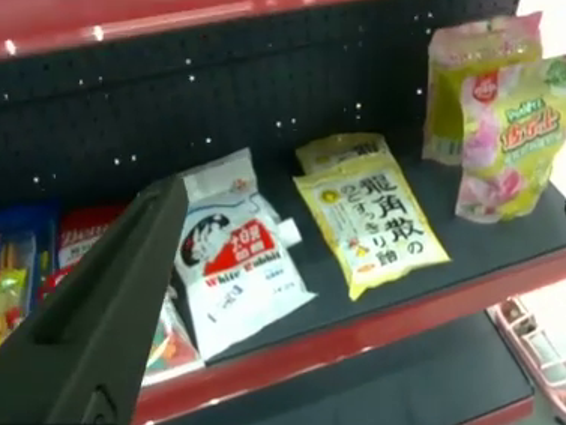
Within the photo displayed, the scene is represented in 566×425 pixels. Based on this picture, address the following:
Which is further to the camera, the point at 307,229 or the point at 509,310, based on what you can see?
the point at 509,310

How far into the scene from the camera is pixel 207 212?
59.2cm

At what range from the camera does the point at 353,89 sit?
676 mm

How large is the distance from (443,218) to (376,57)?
23.2 centimetres

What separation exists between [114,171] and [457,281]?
45.0 cm

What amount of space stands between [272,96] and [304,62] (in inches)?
2.39

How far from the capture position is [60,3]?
227mm

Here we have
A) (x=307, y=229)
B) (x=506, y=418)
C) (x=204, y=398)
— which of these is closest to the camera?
(x=204, y=398)

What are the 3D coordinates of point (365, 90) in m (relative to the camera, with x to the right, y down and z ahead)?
(0.115, -0.169, 0.683)

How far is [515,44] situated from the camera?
596mm

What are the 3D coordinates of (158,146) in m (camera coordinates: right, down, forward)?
(-0.158, -0.084, 0.656)

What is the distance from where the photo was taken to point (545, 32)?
2.369 ft

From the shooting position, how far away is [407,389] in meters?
0.856

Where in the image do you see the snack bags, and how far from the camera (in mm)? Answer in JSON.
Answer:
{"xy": [502, 104], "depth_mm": 520}

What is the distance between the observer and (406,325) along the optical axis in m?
0.553

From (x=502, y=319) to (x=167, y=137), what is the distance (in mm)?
689

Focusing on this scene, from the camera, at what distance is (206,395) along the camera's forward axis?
0.522 m

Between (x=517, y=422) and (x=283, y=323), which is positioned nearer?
(x=283, y=323)
